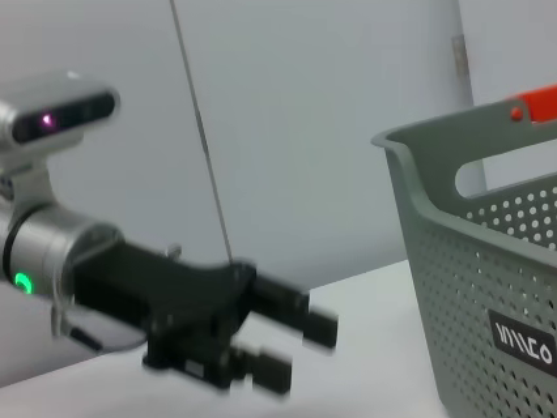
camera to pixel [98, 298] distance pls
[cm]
47.5 centimetres
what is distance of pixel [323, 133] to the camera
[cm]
87.3 centimetres
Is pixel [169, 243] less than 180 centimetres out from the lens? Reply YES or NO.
YES
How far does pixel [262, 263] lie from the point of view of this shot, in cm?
88.9 centimetres
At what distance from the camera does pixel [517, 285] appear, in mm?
392 millimetres
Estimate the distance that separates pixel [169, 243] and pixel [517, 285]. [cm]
52.1 centimetres
